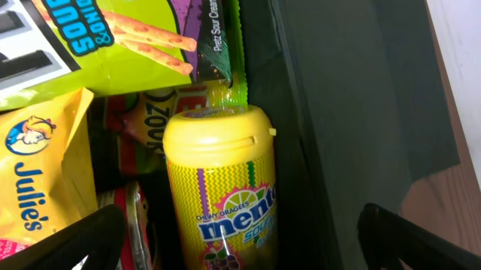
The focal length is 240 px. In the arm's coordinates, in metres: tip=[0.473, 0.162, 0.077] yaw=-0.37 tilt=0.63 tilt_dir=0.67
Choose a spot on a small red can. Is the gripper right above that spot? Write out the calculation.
Small red can: pixel (137, 234)
Spot straight below the gripper: (224, 213)
Gap right in the image ≈ -0.037 m
Gap up in the image ≈ -0.008 m
Image right, in the arm's axes = (cos(yaw), sin(yaw)) = (cos(-0.37), sin(-0.37)) = (0.932, -0.362)
Image up, in the arm's axes = (-sin(yaw), cos(yaw)) = (0.362, 0.932)
Move = gap right × image right + gap up × image up = -0.037 × (0.932, -0.362) + (-0.008) × (0.362, 0.932) = (-0.037, 0.006) m
Goal = tip + move = (0.473, 0.162) + (-0.037, 0.006) = (0.436, 0.168) m
Length of the move = √((-0.037)² + 0.006²) = 0.037 m
Lined up (within 0.02 m)? 0.037 ≥ 0.02, so no
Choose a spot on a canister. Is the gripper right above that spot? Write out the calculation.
Canister: pixel (222, 187)
Spot straight below the gripper: (224, 213)
Gap right in the image ≈ -0.002 m
Gap up in the image ≈ 0.012 m
Image right, in the arm's axes = (cos(yaw), sin(yaw)) = (cos(-0.37), sin(-0.37)) = (0.932, -0.362)
Image up, in the arm's axes = (-sin(yaw), cos(yaw)) = (0.362, 0.932)
Move = gap right × image right + gap up × image up = -0.002 × (0.932, -0.362) + 0.012 × (0.362, 0.932) = (0.002, 0.012) m
Goal = tip + move = (0.473, 0.162) + (0.002, 0.012) = (0.475, 0.174) m
Length of the move = √(0.002² + 0.012²) = 0.012 m
Lined up (within 0.02 m)? 0.012 < 0.02, so yes
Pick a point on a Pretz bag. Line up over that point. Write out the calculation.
Pretz bag: pixel (150, 37)
Spot straight below the gripper: (224, 213)
Gap right in the image ≈ -0.036 m
Gap up in the image ≈ 0.073 m
Image right, in the arm's axes = (cos(yaw), sin(yaw)) = (cos(-0.37), sin(-0.37)) = (0.932, -0.362)
Image up, in the arm's axes = (-sin(yaw), cos(yaw)) = (0.362, 0.932)
Move = gap right × image right + gap up × image up = -0.036 × (0.932, -0.362) + 0.073 × (0.362, 0.932) = (-0.007, 0.081) m
Goal = tip + move = (0.473, 0.162) + (-0.007, 0.081) = (0.466, 0.243) m
Length of the move = √((-0.007)² + 0.081²) = 0.081 m
Already lined up (within 0.02 m)? 0.081 ≥ 0.02, so no
